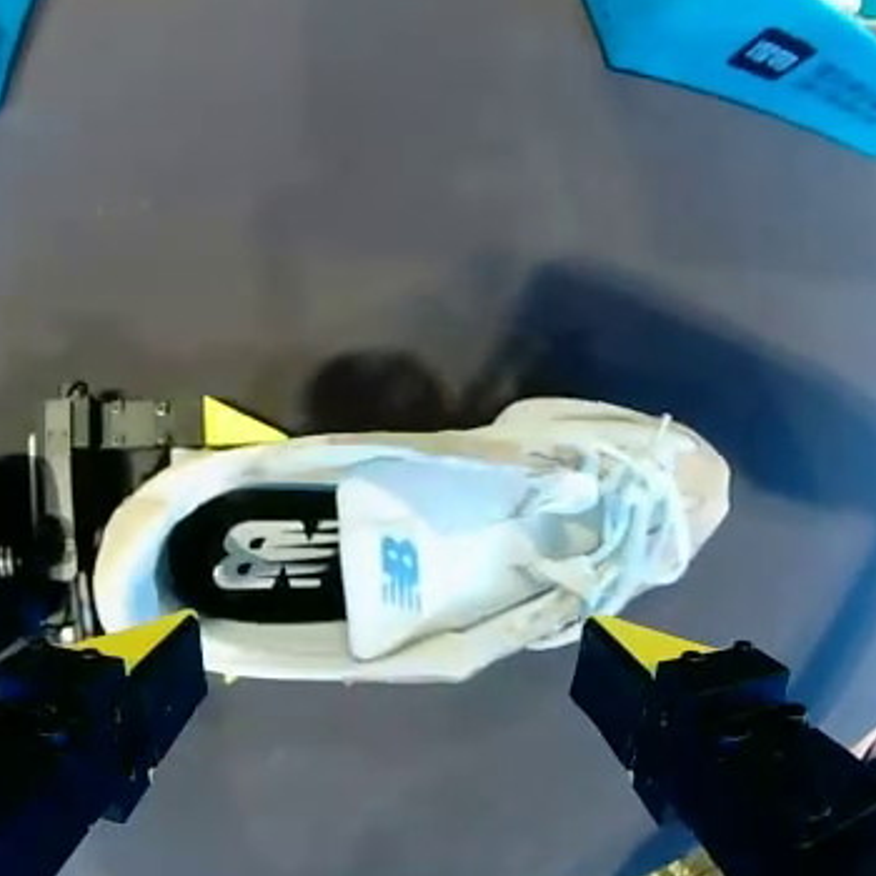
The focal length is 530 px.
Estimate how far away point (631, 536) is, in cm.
18.3
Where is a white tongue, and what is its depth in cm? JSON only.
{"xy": [439, 546], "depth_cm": 17.2}
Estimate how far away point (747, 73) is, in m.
0.250
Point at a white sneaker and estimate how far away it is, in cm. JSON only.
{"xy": [366, 554], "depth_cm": 16.3}
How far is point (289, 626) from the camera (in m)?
0.202
